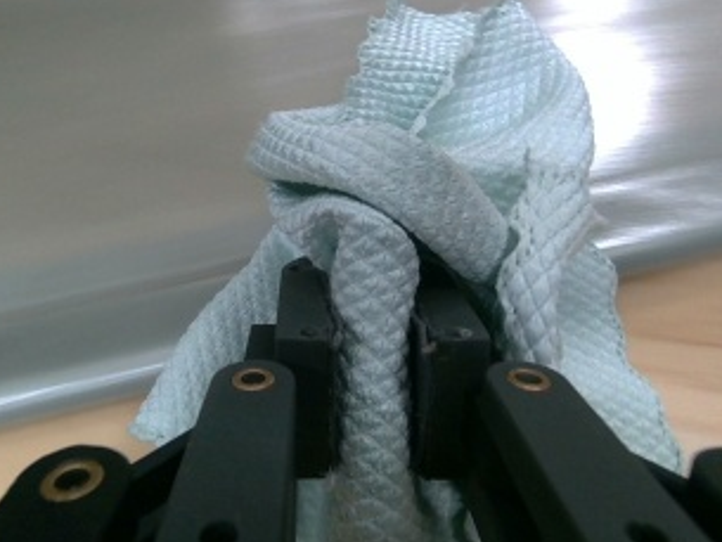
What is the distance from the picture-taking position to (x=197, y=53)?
0.18 metres

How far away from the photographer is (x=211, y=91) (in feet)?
0.55

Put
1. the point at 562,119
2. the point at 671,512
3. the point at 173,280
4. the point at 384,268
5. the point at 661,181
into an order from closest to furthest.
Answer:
the point at 671,512, the point at 384,268, the point at 562,119, the point at 173,280, the point at 661,181

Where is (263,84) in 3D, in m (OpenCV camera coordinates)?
(-0.032, -0.062, 0.168)

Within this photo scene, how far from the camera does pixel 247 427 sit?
6.0 centimetres

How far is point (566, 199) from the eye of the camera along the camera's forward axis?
0.10m

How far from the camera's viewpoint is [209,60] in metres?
0.17

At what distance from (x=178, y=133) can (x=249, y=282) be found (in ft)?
0.26

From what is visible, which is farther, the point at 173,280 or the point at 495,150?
the point at 173,280

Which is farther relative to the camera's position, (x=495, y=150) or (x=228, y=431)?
(x=495, y=150)

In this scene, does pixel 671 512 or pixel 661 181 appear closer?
pixel 671 512

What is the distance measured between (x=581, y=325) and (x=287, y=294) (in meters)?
0.06

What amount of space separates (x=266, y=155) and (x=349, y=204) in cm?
2.1

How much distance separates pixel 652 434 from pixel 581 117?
59 millimetres

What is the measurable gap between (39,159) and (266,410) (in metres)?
0.13

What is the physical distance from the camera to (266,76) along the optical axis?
0.559 feet

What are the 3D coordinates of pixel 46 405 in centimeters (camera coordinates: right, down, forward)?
(-7.0, 3.0, 10.8)

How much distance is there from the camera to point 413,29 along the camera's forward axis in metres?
0.12

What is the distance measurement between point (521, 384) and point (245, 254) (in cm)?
8.1

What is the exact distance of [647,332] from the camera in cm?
12.0

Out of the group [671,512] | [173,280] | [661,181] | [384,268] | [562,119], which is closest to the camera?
[671,512]

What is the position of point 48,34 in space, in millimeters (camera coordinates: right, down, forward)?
(-117, -89, 182)

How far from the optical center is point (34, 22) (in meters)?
0.19
